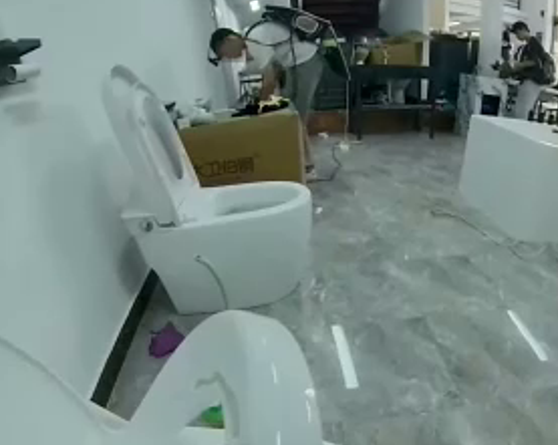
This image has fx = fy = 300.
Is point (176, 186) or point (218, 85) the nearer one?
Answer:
Point (176, 186)
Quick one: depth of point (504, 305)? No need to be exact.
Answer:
Approx. 1195 millimetres
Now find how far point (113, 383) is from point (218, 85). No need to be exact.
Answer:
Approx. 4456 millimetres
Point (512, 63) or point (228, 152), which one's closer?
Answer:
Point (228, 152)
